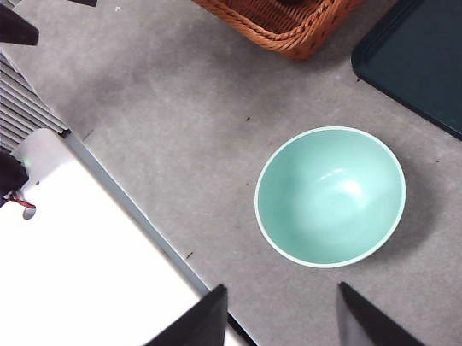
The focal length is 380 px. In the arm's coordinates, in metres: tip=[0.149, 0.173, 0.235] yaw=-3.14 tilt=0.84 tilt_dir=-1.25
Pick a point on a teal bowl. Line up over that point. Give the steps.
Teal bowl: at (330, 192)
Going straight down, the gripper lands at: (365, 345)
Gap right in the picture: about -0.020 m
Gap up in the picture: about 0.133 m
Picture right, in the arm's axes = (cos(yaw), sin(yaw)) = (cos(-3.14), sin(-3.14)) = (-1.000, -0.002)
Picture up, in the arm's axes = (-sin(yaw), cos(yaw)) = (0.002, -1.000)
Move = gap right * picture right + gap up * picture up = -0.020 * (-1.000, -0.002) + 0.133 * (0.002, -1.000) = (0.020, -0.133) m
Target = tip + move = (0.149, 0.173) + (0.020, -0.133) = (0.169, 0.040) m
Length of the move = sqrt(0.020^2 + (-0.133)^2) = 0.134 m
Lined up before the move (within 0.02 m)? 0.134 >= 0.02, so no
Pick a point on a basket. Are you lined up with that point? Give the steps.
Basket: at (279, 23)
Going straight down, the gripper lands at: (365, 345)
Gap right in the picture: about -0.067 m
Gap up in the picture: about 0.346 m
Picture right, in the arm's axes = (cos(yaw), sin(yaw)) = (cos(-3.14), sin(-3.14)) = (-1.000, -0.002)
Picture up, in the arm's axes = (-sin(yaw), cos(yaw)) = (0.002, -1.000)
Move = gap right * picture right + gap up * picture up = -0.067 * (-1.000, -0.002) + 0.346 * (0.002, -1.000) = (0.068, -0.346) m
Target = tip + move = (0.149, 0.173) + (0.068, -0.346) = (0.217, -0.173) m
Length of the move = sqrt(0.068^2 + (-0.346)^2) = 0.353 m
Lined up (within 0.02 m)? 0.353 >= 0.02, so no
